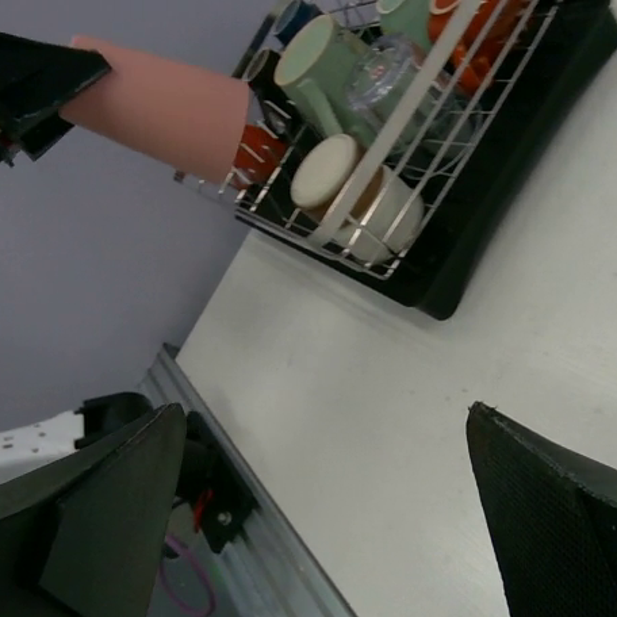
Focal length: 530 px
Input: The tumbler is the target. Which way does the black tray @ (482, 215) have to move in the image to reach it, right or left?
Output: Left.
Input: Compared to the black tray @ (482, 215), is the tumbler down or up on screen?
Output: Up.
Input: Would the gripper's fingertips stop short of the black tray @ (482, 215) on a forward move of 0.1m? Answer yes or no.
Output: Yes.
